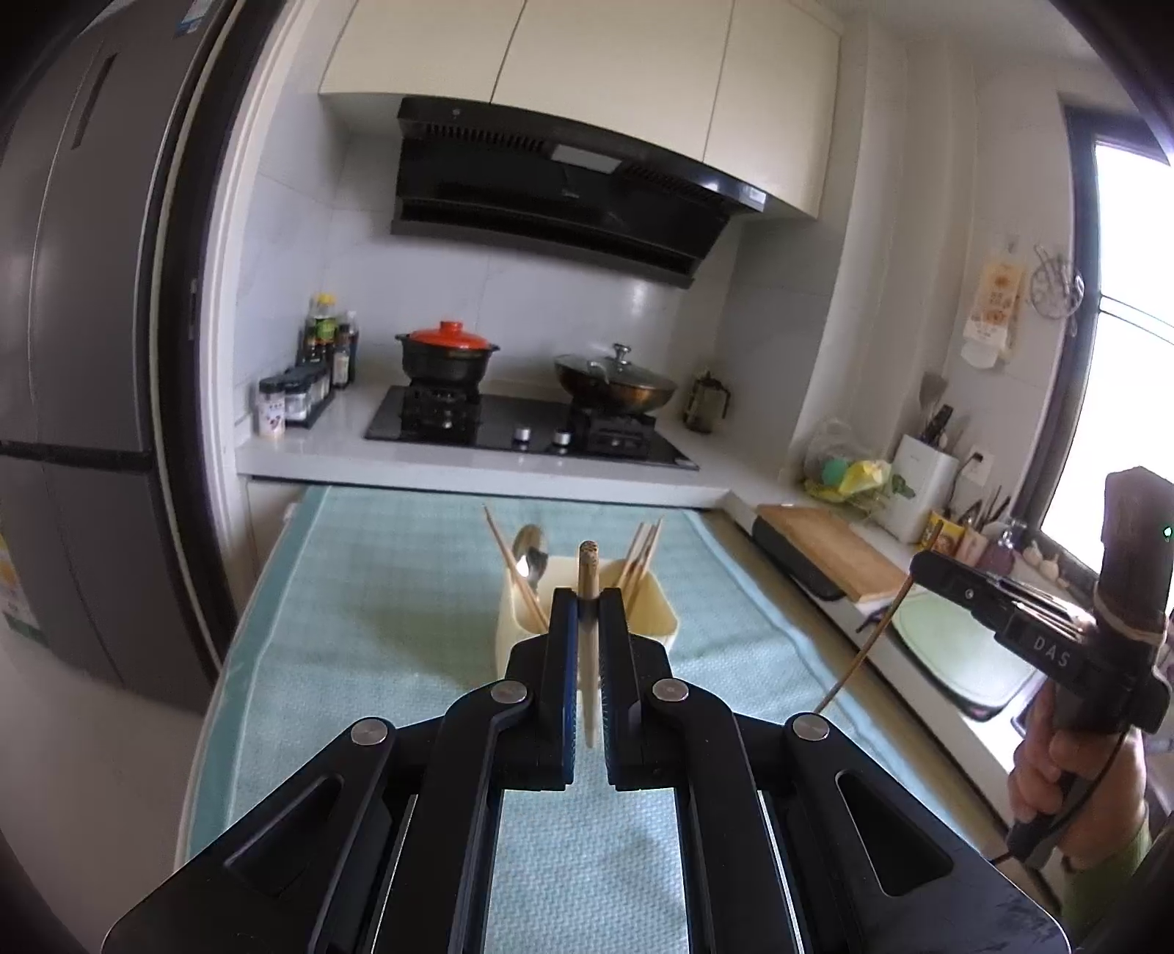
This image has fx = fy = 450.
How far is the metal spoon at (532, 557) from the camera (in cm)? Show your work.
Actual span ≈ 5.7 cm
Endpoints: (522, 527), (540, 578)
Span in the image = √((540 − 522)² + (578 − 527)²) = 54 px
Depth = focal length × actual span ÷ span in the image = 450 × 5.7 ÷ 54 = 47.5 cm
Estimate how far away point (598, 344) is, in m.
1.354
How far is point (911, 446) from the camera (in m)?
0.906
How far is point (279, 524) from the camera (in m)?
0.744
